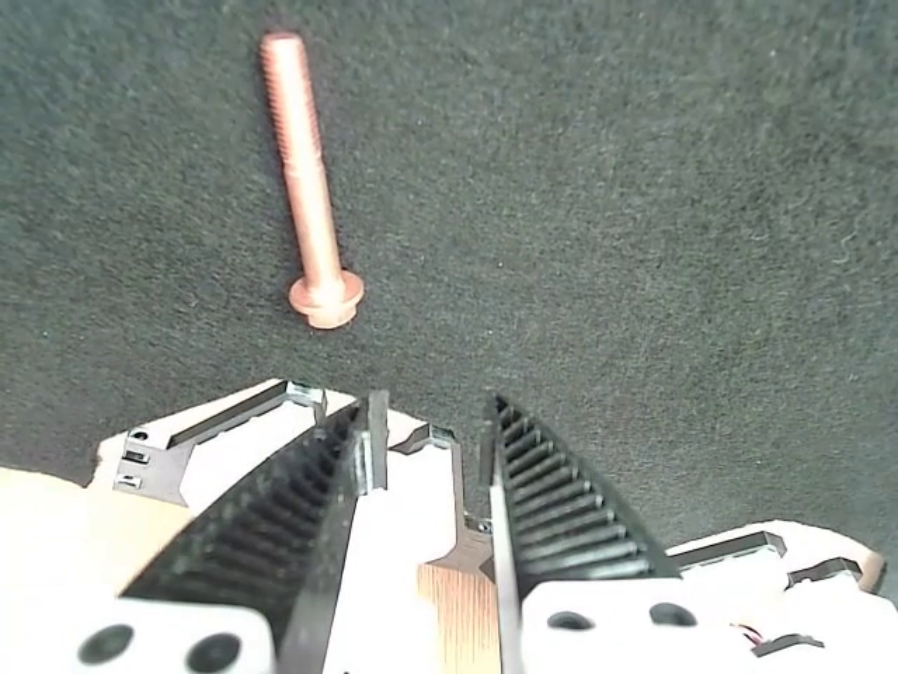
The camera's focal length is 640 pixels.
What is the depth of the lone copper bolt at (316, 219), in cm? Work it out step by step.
Real span ≈ 7.5 cm
Endpoints: (296, 35), (329, 328)
Apparent span = √((329 - 296)² + (328 - 35)²) = 295 px
Distance from the camera = focal length · real span / apparent span = 640 · 7.5 / 295 = 16.3 cm
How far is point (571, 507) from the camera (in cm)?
9.8
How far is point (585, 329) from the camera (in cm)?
18.8
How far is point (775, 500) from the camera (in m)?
0.236
